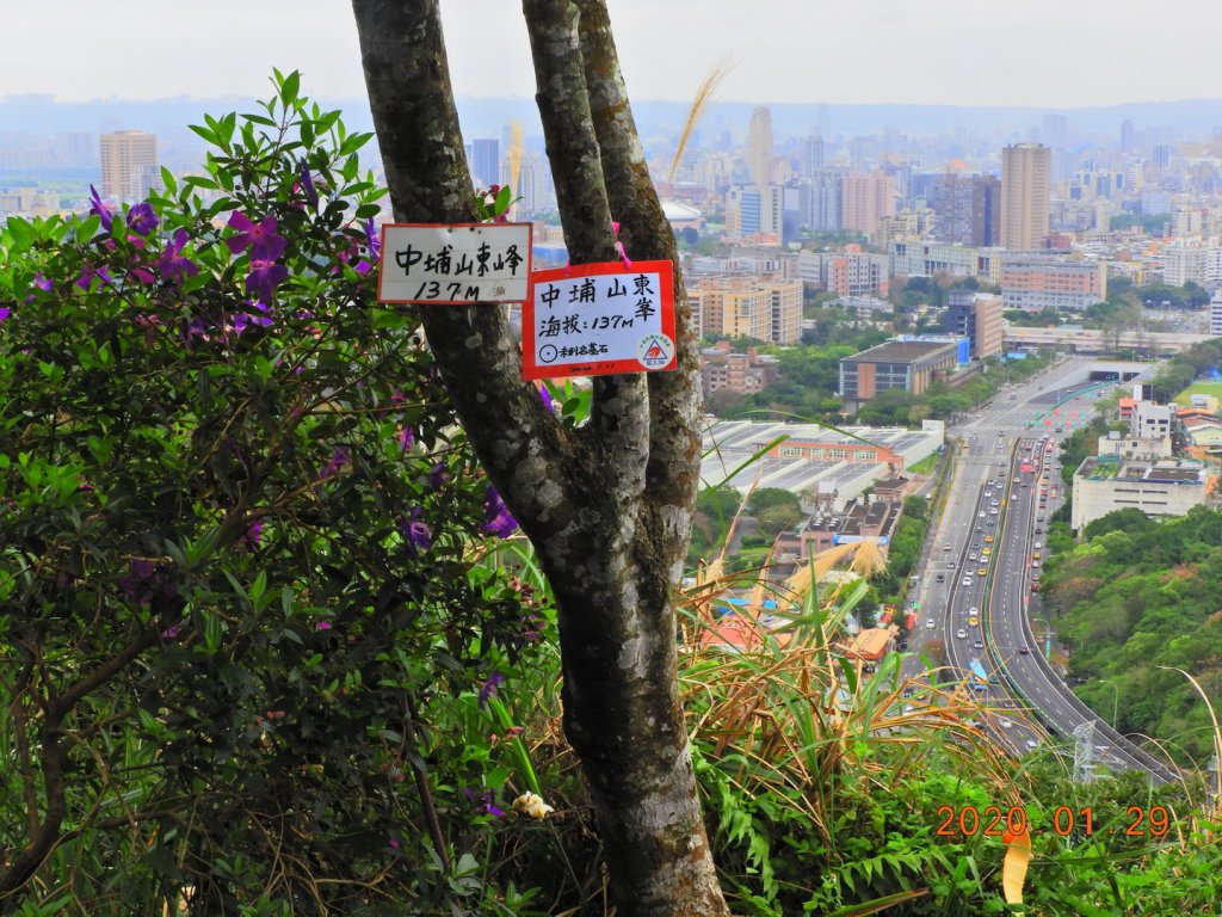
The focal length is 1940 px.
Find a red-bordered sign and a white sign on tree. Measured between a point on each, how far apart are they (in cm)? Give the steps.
Red-bordered sign: at (599, 320), depth ≈ 377.1 cm
White sign on tree: at (455, 263), depth ≈ 364.6 cm
Offset across the image ≈ 28.7 cm
Depth offset = 377.1 − 364.6 = 12.5 cm
Total distance = √(offset across the image² + depth offset²) = √(28.7² + 12.5²) = 31.3 cm
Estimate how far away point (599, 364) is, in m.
3.765
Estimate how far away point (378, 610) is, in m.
3.762
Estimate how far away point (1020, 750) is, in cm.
481.6
